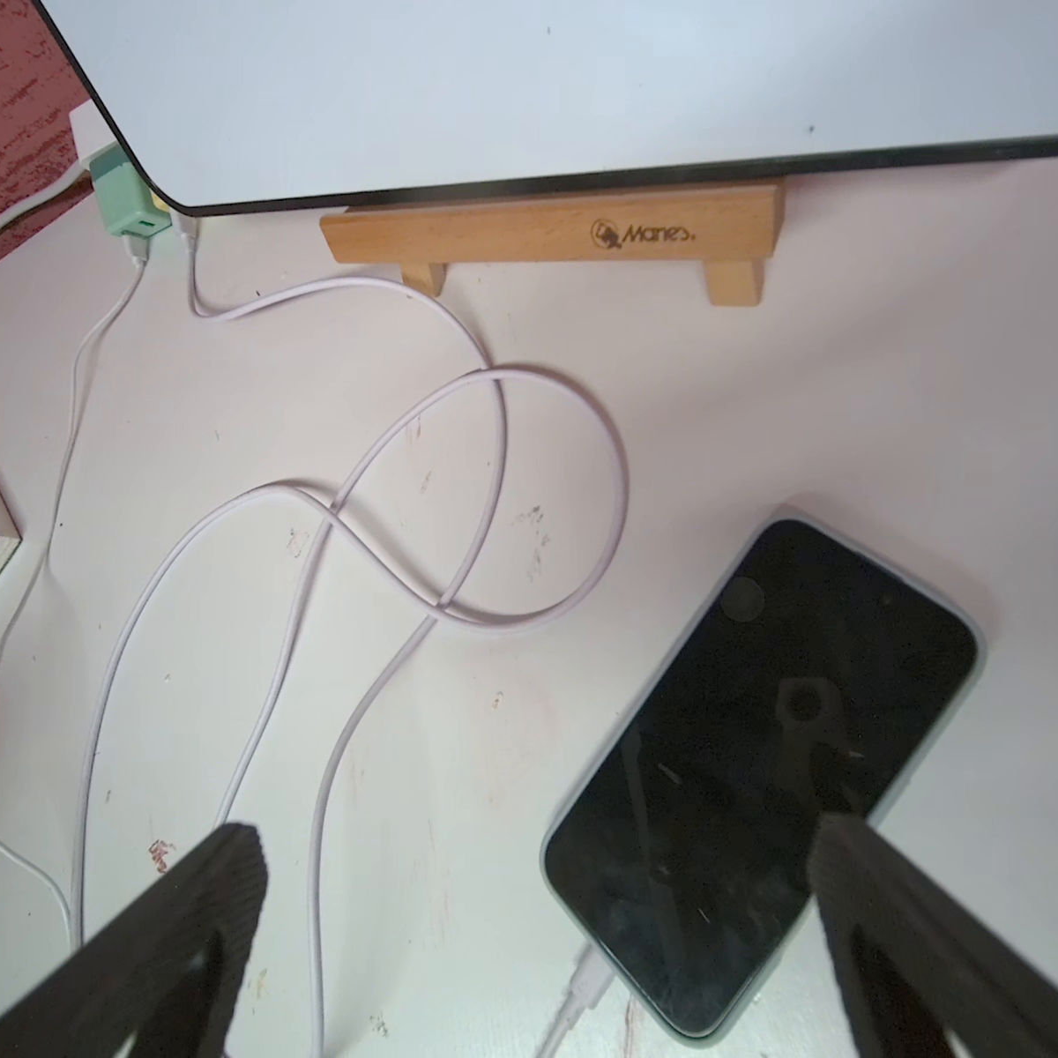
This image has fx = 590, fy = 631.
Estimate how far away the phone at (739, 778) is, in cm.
18.1
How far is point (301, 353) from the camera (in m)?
0.340
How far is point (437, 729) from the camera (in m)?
0.248
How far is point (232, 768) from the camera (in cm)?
28.4
